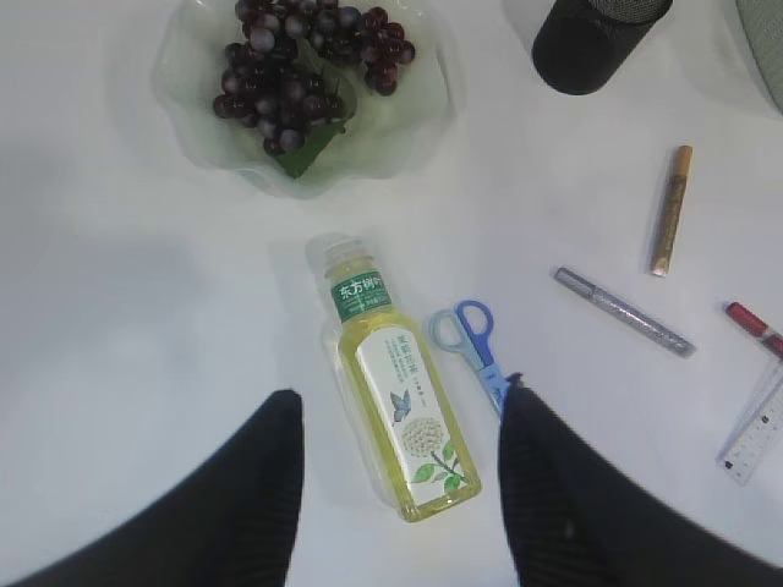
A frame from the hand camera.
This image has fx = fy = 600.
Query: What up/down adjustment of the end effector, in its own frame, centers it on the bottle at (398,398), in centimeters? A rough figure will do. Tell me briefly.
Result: Shift 16 centimetres down.
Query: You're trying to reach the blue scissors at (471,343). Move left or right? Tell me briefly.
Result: The blue scissors at (471,343)? right.
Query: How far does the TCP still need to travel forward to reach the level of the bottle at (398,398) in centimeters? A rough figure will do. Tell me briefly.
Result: Looks like 25 centimetres.
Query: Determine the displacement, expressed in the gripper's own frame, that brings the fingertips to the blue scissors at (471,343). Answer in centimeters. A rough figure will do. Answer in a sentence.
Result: It's 6 centimetres right, 15 centimetres down and 33 centimetres forward in the gripper's frame.
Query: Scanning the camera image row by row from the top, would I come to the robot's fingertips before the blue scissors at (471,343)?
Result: No.
